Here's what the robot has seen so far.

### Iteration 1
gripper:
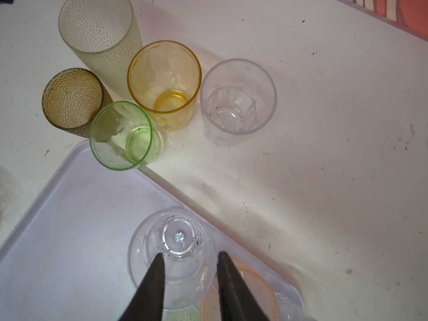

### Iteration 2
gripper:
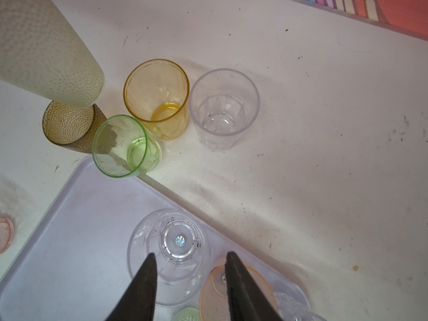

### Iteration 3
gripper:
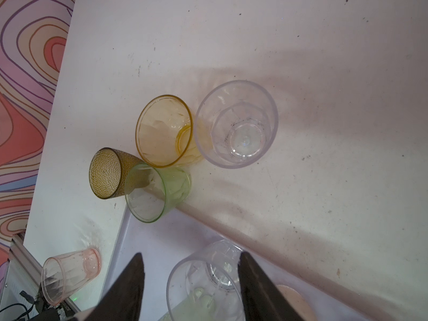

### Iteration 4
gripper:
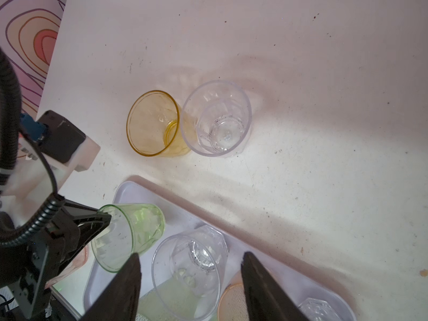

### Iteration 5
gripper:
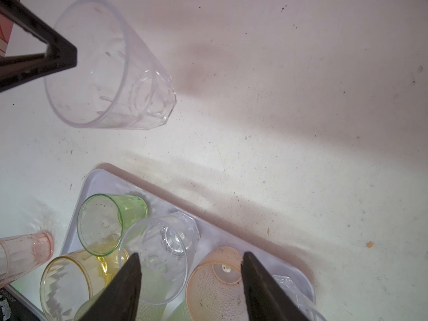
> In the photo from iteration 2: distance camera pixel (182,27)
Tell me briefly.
Roughly 355 mm from the viewpoint.
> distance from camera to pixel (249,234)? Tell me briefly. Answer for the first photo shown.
I'd estimate 269 mm.
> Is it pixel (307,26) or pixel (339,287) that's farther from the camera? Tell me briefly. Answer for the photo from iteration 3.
That would be pixel (307,26).
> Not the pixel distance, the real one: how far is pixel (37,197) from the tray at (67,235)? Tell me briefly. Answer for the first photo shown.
approx 68 mm
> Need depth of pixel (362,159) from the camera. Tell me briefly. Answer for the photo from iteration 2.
Depth: 313 mm.
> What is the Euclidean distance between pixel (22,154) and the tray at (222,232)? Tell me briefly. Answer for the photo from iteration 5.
Just about 454 mm.
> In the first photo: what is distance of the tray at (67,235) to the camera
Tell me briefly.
It's roughly 231 mm from the lens.
